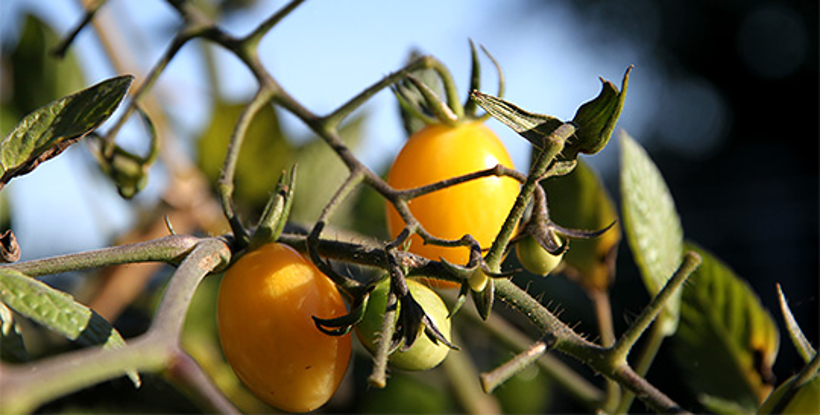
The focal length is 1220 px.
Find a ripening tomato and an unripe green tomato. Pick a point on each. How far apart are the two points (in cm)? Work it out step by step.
Ripening tomato: pixel (281, 329), depth ≈ 24.1 cm
Unripe green tomato: pixel (422, 342), depth ≈ 23.2 cm
Gap in the image plane ≈ 2.8 cm
Depth gap = 24.1 − 23.2 = 0.9 cm
Straight-line distance = √(gap in the image plane² + depth gap²) = √(2.8² + 0.9²) = 2.9 cm
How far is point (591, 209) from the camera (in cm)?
34.7
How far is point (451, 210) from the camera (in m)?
0.270
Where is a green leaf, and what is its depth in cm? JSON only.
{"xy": [650, 225], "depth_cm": 31.3}
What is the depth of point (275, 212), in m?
0.245
